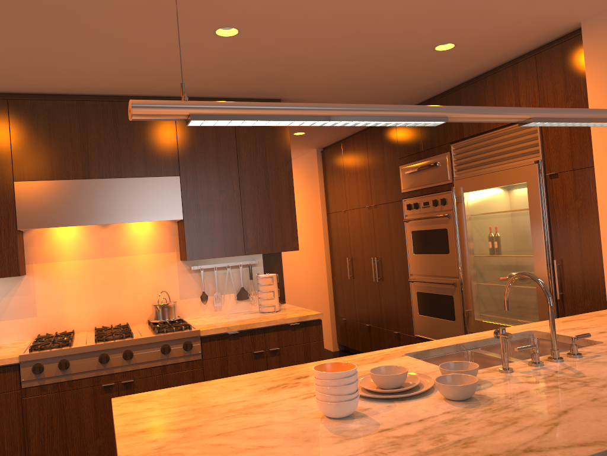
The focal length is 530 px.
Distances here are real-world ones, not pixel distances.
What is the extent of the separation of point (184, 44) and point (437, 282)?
2.86 meters

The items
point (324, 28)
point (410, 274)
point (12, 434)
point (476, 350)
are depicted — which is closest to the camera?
point (476, 350)

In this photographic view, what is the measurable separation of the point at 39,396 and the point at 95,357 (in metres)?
0.37

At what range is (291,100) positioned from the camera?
4270mm

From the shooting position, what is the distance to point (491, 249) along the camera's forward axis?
3967 millimetres

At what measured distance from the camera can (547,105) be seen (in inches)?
133

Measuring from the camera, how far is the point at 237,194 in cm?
401

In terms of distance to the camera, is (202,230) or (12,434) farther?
(202,230)

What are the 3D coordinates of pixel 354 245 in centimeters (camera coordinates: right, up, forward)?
(58, -20, 605)

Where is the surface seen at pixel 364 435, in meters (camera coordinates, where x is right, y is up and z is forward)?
(0.17, -0.57, 1.45)

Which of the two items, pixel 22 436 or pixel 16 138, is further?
pixel 16 138

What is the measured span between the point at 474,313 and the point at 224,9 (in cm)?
294

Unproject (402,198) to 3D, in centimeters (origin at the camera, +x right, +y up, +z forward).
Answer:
(95, 29, 505)

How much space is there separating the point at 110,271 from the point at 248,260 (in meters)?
1.07

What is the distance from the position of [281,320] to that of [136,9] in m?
2.18

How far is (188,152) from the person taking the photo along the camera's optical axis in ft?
12.7

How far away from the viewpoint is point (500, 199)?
384 centimetres

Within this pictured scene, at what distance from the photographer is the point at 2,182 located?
11.3 feet

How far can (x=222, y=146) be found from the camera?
13.1 ft

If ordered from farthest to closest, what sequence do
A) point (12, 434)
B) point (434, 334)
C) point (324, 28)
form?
point (434, 334) → point (12, 434) → point (324, 28)

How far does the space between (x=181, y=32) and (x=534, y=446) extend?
246 cm

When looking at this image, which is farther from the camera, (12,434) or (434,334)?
(434,334)

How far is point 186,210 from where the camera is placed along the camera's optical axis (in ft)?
12.7
